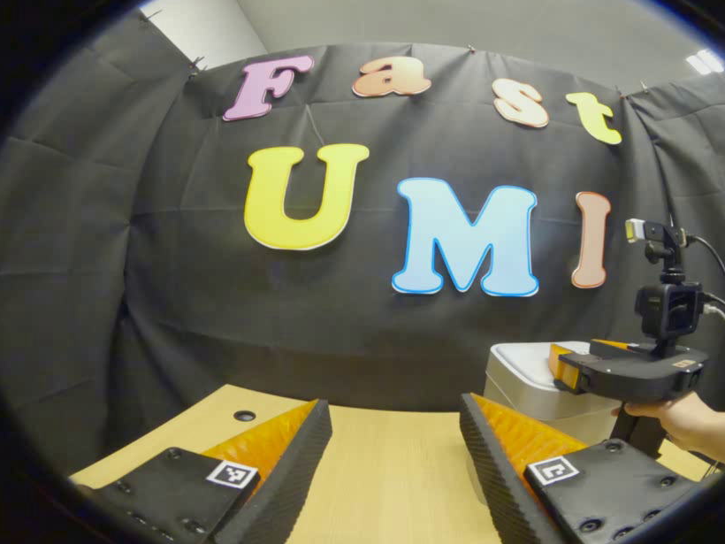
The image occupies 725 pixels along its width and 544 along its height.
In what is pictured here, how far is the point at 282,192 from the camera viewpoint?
73.3 cm

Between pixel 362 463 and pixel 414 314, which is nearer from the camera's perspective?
pixel 362 463

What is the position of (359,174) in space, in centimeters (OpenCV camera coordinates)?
(-1.2, -29.8, 72.3)

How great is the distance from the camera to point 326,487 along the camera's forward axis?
36.7 cm

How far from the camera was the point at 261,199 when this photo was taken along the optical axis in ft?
2.410

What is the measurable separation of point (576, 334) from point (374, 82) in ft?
3.654

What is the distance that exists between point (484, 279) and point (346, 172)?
0.488 meters

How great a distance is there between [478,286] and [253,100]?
0.996 m

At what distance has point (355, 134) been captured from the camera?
0.727 meters

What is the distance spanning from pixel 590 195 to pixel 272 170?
97.9 cm

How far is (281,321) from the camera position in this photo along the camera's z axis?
0.731 meters

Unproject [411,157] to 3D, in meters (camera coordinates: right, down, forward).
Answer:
(0.130, -0.359, 0.716)

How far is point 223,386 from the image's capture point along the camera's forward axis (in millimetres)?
743

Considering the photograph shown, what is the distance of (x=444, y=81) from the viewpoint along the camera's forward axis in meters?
0.709

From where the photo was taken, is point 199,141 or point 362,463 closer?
point 362,463

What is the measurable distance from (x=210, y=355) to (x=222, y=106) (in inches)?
37.54

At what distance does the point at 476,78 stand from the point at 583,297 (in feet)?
2.984

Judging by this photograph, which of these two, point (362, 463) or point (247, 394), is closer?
point (362, 463)

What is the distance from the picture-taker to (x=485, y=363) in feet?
2.282

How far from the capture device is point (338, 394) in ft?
2.373

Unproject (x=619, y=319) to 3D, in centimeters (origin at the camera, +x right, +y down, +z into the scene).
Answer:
(86.2, 18.2, 64.8)
